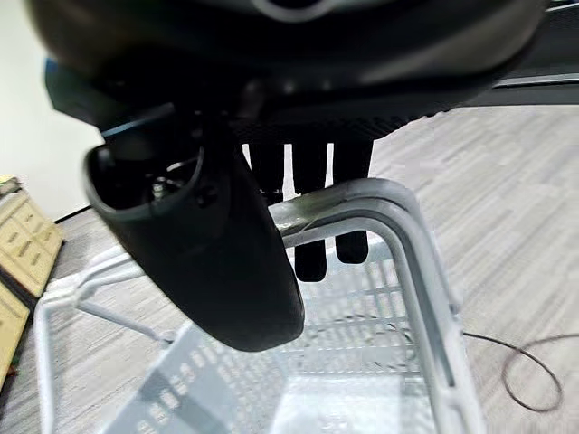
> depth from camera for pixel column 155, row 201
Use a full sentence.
From the lens, pixel column 155, row 201 is about 51 mm away.
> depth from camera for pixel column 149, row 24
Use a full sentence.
From the lens, pixel column 149, row 24 is about 41 mm away.
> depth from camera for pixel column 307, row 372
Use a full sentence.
From the lens, pixel column 307, row 372 is about 362 mm away.
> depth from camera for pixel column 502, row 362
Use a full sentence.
From the lens, pixel column 502, row 362 is about 628 mm away.
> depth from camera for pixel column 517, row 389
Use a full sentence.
From the lens, pixel column 517, row 389 is about 576 mm away.
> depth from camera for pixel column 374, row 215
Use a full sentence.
From the lens, pixel column 374, row 215 is about 87 mm away.
